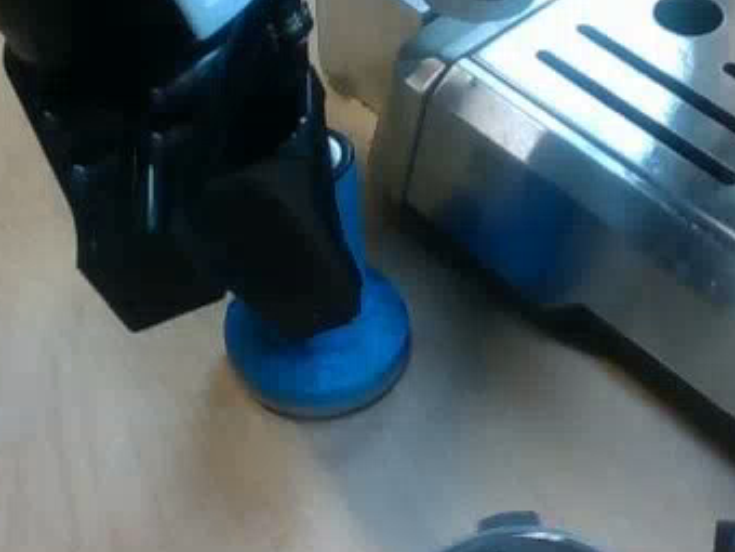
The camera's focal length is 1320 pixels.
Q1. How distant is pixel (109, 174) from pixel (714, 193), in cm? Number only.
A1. 15.2

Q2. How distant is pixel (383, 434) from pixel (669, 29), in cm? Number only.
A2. 13.3

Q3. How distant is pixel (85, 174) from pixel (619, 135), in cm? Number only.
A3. 14.7

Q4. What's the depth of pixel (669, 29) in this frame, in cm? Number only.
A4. 36.4

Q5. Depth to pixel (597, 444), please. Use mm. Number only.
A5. 343

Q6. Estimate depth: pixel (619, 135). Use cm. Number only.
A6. 33.7

